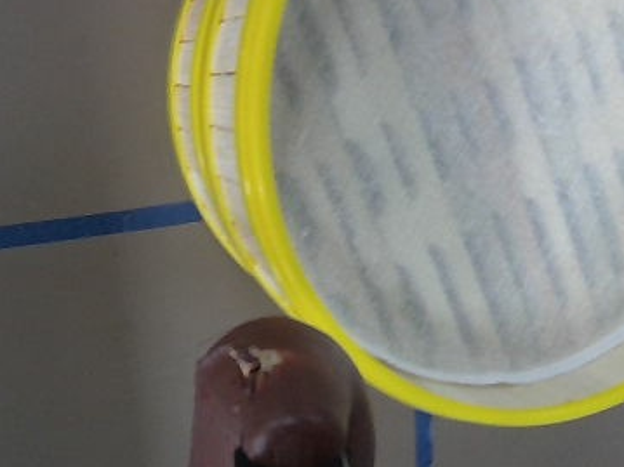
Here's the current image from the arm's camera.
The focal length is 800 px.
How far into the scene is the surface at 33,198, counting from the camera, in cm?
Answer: 33.3 cm
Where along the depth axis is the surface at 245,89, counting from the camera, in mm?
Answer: 239 mm
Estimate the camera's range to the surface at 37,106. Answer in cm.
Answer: 32.6 cm
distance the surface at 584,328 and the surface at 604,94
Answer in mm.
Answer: 92 mm
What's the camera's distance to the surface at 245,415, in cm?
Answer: 15.0 cm
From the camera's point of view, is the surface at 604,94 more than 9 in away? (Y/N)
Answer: Y
